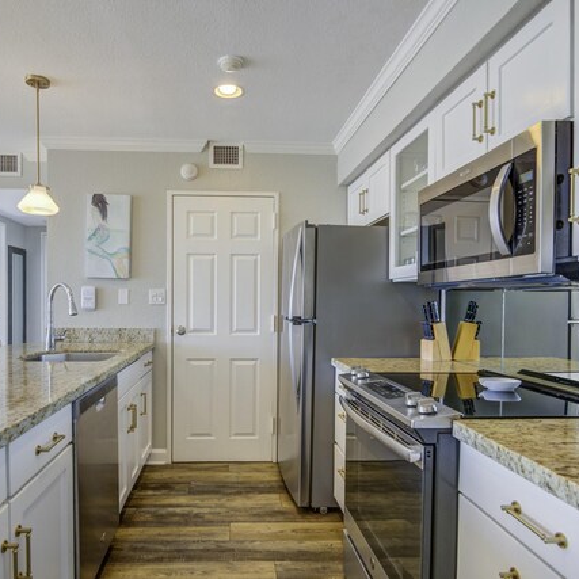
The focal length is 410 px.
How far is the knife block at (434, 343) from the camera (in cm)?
202.9
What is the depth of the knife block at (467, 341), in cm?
200.0
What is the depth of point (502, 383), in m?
1.35
